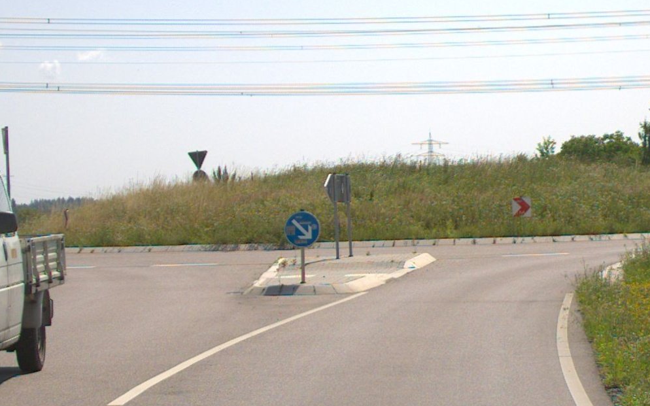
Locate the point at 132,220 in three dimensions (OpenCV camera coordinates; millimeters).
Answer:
(-5241, 488, 61298)

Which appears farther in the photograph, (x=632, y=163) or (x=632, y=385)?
(x=632, y=163)

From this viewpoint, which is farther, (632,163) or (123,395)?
(632,163)

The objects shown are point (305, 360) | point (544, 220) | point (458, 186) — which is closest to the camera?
point (305, 360)

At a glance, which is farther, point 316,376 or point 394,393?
point 316,376

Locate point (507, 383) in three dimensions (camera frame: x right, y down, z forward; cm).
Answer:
(153, 150, 1865)

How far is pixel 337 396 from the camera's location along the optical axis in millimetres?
17634

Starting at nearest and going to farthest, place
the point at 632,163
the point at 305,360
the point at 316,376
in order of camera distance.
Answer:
the point at 316,376, the point at 305,360, the point at 632,163

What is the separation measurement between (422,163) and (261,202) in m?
12.3

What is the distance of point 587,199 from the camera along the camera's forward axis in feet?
191

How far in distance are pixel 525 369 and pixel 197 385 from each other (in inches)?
133

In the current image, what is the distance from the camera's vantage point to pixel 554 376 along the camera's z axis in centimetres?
1905

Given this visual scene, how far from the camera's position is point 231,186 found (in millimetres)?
64032

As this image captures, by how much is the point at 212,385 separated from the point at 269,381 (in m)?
0.70

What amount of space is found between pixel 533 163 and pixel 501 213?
261 inches

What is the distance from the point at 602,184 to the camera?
61.6 metres

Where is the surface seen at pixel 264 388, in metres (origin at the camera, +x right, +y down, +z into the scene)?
(-0.50, 1.51, 18.40)

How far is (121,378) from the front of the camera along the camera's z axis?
1934cm

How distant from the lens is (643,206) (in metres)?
59.9

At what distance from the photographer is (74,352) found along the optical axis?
23056mm

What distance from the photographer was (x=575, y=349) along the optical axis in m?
22.7

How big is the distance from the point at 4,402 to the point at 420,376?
371 cm

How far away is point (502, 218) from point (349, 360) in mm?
36844
